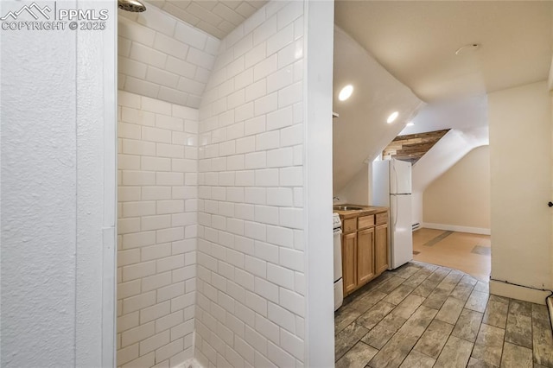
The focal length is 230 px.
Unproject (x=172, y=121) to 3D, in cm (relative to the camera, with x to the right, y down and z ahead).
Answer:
(-80, -48, 176)

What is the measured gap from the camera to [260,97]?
1.32 m

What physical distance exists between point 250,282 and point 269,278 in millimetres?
180

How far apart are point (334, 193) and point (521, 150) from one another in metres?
2.25

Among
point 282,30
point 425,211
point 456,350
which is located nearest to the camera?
point 282,30

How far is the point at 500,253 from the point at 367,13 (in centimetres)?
306

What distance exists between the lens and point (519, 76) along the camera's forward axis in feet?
7.77

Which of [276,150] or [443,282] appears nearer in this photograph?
[276,150]

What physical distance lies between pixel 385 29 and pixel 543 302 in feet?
10.7

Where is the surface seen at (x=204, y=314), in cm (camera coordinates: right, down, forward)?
(-55, 99, 174)

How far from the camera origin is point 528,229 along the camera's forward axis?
8.31 feet

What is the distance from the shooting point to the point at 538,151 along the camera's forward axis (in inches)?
97.6

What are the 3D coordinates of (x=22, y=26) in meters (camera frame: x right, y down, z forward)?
(-0.47, -0.29, 0.43)

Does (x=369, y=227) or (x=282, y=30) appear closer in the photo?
(x=282, y=30)

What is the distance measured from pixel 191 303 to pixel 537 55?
363 centimetres

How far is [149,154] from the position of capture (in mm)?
1645

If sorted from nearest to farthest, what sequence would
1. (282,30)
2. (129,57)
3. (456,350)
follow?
1. (282,30)
2. (129,57)
3. (456,350)

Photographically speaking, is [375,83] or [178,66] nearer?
[178,66]

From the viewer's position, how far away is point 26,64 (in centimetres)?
42

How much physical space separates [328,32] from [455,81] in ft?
7.02

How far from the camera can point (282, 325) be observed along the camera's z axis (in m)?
1.17

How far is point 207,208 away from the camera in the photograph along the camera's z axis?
175cm

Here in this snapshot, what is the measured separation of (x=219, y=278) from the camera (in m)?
1.60
